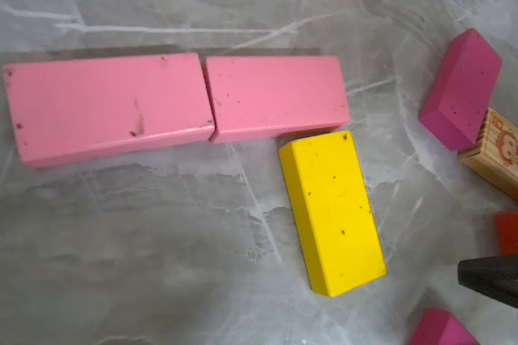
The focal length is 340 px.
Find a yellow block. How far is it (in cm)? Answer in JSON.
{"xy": [332, 212], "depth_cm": 13.8}
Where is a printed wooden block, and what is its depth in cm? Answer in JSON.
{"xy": [509, 154], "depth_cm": 18.7}
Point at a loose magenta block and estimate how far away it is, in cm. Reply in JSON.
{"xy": [459, 92], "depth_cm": 17.8}
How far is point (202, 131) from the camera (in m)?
0.123
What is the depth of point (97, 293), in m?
0.115
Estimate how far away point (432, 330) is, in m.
0.155
